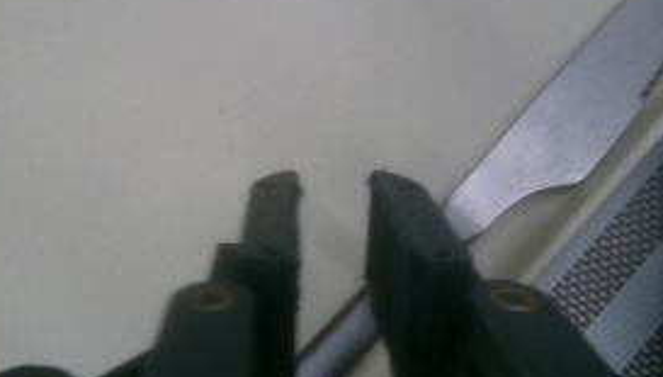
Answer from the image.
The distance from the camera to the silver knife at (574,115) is 13.4 centimetres.
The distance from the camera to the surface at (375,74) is 14.3 centimetres.
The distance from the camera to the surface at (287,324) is 7.7 centimetres.
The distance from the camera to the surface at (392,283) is 8.5 centimetres.
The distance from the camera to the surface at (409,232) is 8.2 centimetres.
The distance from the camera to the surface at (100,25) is 15.1 centimetres.
